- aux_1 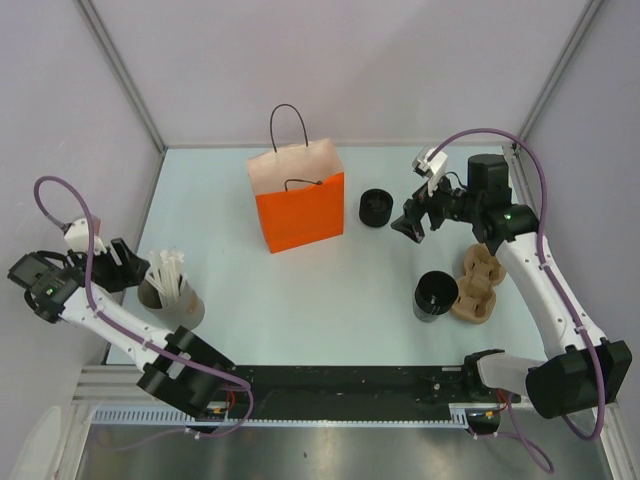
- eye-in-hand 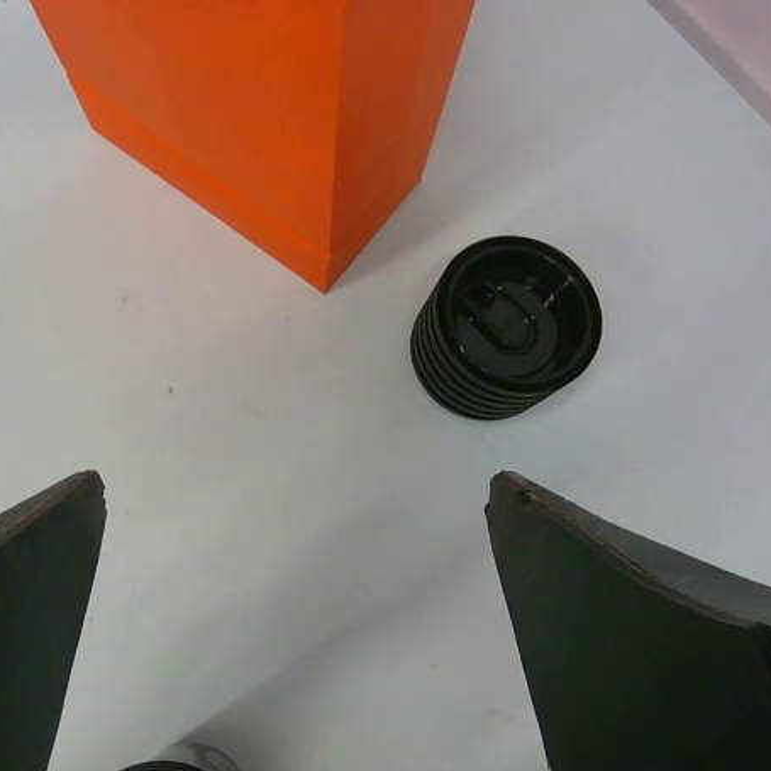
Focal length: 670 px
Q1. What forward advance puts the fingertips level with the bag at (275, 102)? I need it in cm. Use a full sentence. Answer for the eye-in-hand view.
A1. The forward distance from the fingertips along the approach axis to the bag at (275, 102) is 19.3 centimeters.

